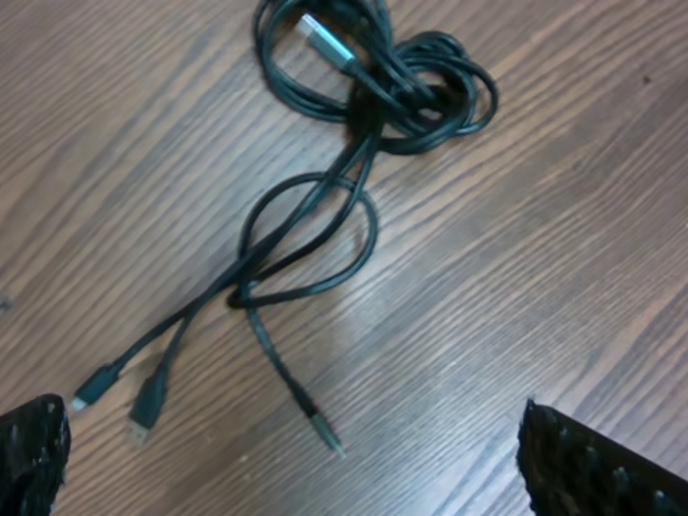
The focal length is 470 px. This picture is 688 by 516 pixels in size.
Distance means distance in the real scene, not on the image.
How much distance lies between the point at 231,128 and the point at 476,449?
0.229 meters

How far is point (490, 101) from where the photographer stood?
26.9 cm

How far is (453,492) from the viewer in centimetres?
26.9

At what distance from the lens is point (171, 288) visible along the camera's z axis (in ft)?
0.837

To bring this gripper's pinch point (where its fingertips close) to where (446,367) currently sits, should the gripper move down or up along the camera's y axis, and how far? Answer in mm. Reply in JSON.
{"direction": "down", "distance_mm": 28}

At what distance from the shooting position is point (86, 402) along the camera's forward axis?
0.242 metres

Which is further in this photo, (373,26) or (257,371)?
(257,371)

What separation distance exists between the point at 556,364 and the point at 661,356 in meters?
0.061

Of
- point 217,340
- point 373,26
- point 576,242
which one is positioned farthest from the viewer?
point 576,242

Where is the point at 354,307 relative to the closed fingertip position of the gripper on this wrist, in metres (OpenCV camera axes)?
(0.015, -0.006, 0.171)

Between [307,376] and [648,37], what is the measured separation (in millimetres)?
278

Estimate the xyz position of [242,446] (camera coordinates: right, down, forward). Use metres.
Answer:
(-0.057, 0.106, 0.257)

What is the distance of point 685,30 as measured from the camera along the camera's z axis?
0.288 metres

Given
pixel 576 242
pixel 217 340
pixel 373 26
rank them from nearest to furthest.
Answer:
1. pixel 373 26
2. pixel 217 340
3. pixel 576 242

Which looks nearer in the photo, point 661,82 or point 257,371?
point 257,371

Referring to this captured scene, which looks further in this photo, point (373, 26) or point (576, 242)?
point (576, 242)

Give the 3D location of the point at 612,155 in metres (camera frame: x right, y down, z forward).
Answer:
(0.154, -0.059, 0.283)

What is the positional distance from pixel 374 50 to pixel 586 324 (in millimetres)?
193

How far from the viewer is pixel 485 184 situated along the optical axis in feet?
0.901

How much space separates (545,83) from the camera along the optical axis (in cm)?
27.9

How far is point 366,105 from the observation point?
0.818 feet

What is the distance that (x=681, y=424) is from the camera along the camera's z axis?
0.283 metres

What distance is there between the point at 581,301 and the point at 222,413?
214 millimetres

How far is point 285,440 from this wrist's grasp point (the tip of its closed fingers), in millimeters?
180

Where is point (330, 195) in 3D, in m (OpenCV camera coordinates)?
(-0.008, -0.035, 0.265)

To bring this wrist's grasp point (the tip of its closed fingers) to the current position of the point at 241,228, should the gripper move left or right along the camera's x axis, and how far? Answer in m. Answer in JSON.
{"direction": "left", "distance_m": 0.048}

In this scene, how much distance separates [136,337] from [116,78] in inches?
5.84
